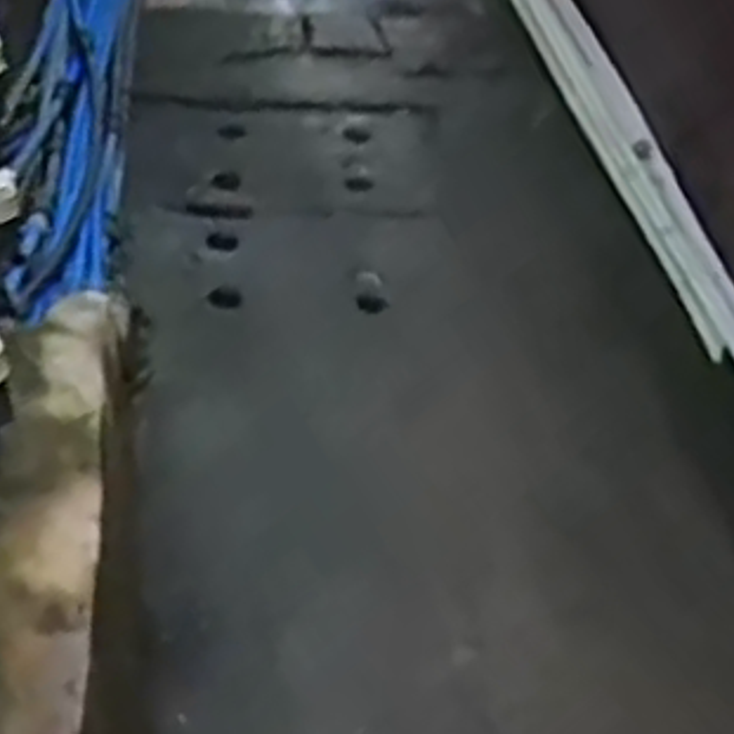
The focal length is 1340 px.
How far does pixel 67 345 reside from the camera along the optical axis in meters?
2.16

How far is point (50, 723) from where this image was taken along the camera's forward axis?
1.54 metres

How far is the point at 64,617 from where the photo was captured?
1.65 metres

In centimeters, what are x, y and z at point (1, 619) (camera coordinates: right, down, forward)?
(-45.5, 31.4, 164.7)

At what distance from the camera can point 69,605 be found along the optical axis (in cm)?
166.9

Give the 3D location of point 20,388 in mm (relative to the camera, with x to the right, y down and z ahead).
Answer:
(-564, 35, 2165)

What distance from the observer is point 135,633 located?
6.641ft

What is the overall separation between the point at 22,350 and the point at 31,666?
71.1 centimetres

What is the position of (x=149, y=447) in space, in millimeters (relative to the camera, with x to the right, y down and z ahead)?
(-390, 144, 2390)

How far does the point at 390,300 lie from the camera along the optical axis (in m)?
2.99

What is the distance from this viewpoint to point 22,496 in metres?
1.84

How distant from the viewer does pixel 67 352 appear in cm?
216.0

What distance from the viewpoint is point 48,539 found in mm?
1812
